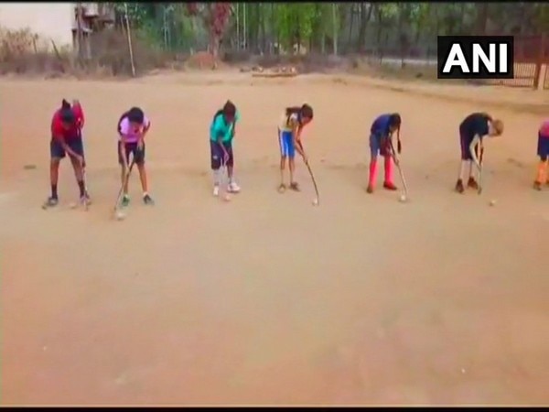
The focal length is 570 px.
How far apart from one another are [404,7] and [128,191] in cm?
1414

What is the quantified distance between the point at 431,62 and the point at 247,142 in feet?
42.8

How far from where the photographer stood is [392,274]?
414 centimetres

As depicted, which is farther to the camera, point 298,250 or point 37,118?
point 37,118

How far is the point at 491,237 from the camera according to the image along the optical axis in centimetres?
495

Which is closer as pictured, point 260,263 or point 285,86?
point 260,263

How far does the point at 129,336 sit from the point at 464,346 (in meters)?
1.88

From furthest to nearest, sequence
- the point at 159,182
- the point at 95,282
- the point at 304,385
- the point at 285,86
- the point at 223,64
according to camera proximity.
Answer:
the point at 223,64 → the point at 285,86 → the point at 159,182 → the point at 95,282 → the point at 304,385

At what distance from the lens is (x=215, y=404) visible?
2.65m

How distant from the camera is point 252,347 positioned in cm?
312

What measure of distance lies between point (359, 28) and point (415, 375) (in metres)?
23.3

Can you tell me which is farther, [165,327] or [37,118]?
[37,118]

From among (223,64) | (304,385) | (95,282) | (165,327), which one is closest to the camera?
(304,385)

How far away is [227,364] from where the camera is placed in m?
2.95

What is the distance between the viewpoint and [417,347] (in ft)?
10.3

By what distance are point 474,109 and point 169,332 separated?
37.4ft

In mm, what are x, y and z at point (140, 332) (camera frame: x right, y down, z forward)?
(-771, 729, 3270)

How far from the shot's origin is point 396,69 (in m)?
22.3

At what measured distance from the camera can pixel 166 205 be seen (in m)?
5.82

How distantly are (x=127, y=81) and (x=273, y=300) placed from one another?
48.9 ft

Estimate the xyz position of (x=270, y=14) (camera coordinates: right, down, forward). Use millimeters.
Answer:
(-149, -6924, 20531)

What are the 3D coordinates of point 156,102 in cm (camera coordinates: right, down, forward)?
(-275, -243, 1329)

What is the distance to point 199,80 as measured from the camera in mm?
18578
